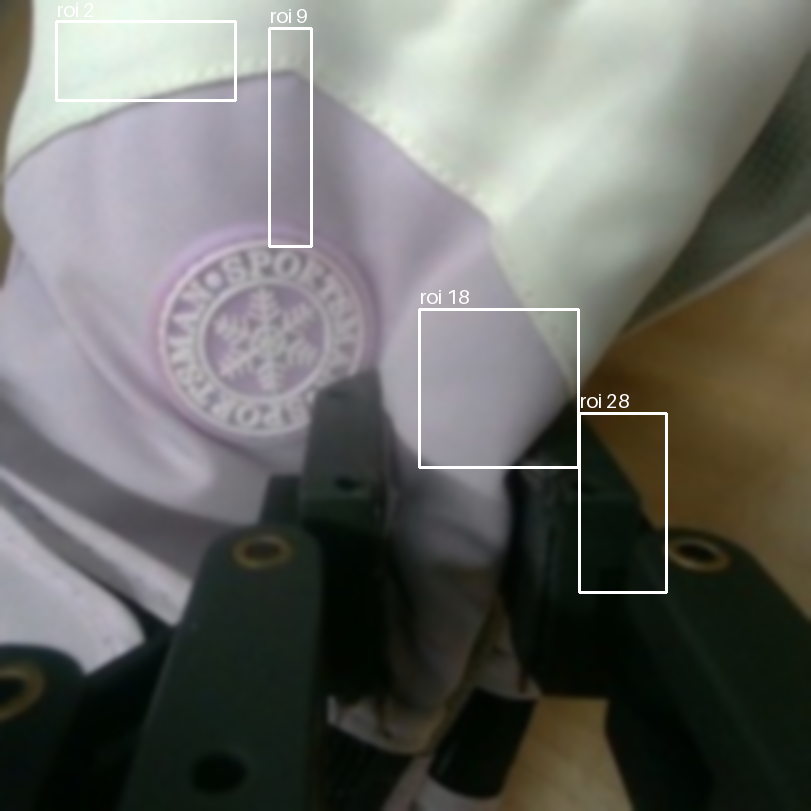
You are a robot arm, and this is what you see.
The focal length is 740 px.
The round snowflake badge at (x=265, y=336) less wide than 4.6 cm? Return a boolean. True
